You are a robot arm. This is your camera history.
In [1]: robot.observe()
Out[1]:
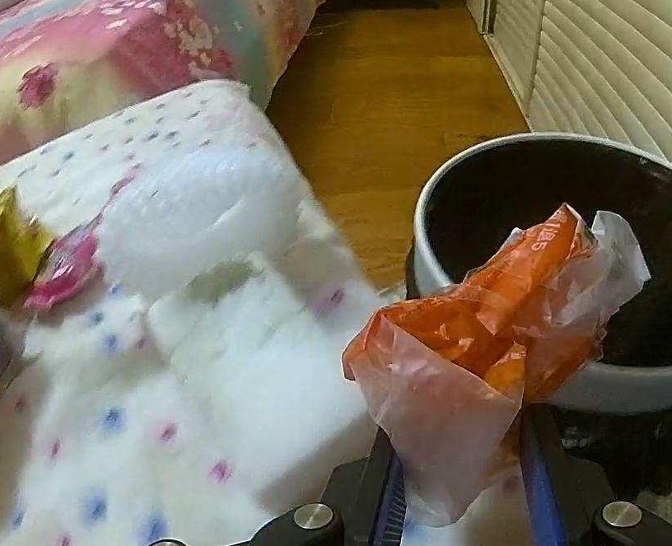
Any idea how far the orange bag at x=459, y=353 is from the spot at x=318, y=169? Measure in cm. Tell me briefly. About 123.5 cm.
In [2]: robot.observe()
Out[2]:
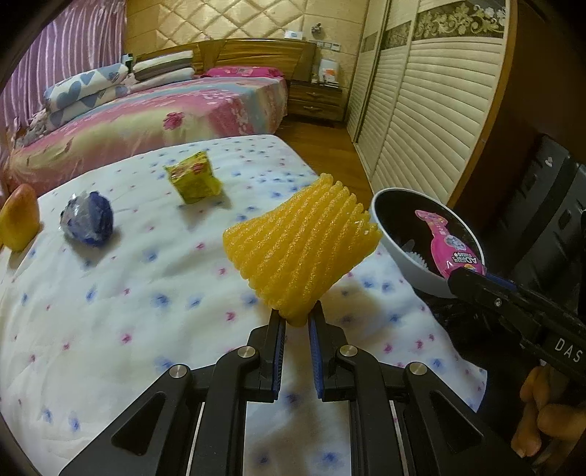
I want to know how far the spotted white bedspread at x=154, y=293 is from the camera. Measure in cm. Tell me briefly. 16.1 cm.
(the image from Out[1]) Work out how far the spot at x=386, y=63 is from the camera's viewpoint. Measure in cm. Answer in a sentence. It's roughly 177.2 cm from the lens.
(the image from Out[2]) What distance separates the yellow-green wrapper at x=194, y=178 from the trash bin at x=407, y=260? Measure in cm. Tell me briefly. Approximately 24.9 cm.
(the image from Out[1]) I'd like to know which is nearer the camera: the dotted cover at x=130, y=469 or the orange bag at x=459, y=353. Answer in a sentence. The orange bag is the nearer one.
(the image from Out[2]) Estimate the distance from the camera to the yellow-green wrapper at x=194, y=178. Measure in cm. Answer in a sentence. It's roughly 21.8 cm from the lens.
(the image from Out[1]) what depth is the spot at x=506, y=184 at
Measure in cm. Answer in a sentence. I'd say 31.4 cm.
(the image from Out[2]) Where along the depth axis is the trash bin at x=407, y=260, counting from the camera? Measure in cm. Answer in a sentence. The depth is 24.4 cm.
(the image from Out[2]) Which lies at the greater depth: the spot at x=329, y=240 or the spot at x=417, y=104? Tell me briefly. The spot at x=417, y=104, I'd say.
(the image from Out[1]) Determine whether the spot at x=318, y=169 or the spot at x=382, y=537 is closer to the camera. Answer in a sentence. That would be the spot at x=382, y=537.
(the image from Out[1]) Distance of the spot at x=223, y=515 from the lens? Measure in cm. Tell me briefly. Close to 15.7 cm.
